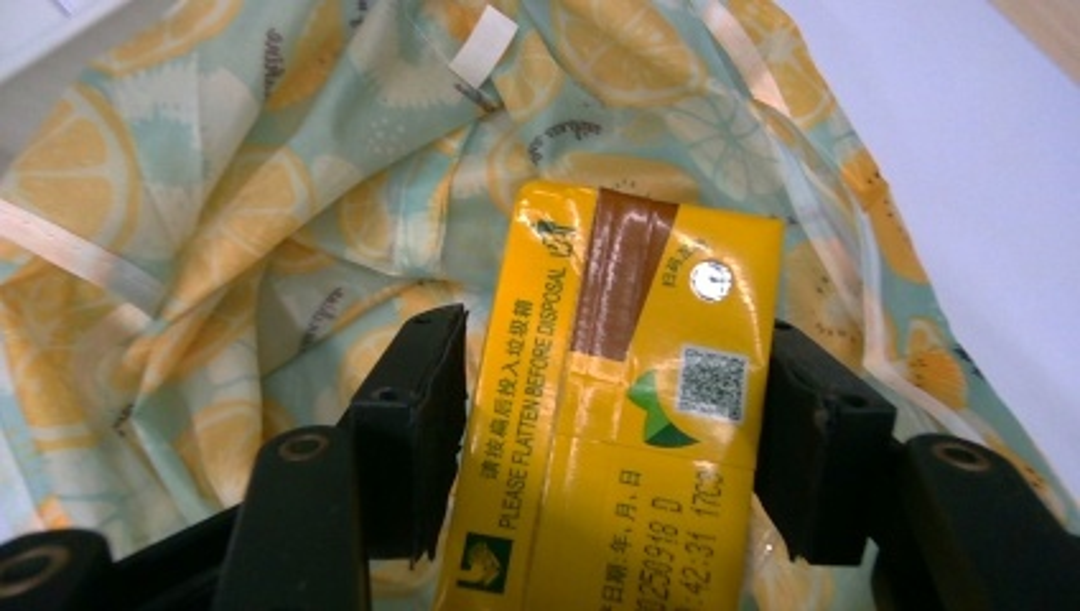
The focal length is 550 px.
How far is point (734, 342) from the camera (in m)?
0.071
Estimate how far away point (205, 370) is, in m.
0.136
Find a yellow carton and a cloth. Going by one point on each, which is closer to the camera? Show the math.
Yellow carton: at (604, 482), depth ≈ 6.5 cm
Cloth: at (263, 179), depth ≈ 13.3 cm
Depths: 6.5 < 13.3
Closer to the camera: yellow carton
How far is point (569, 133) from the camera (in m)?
0.156
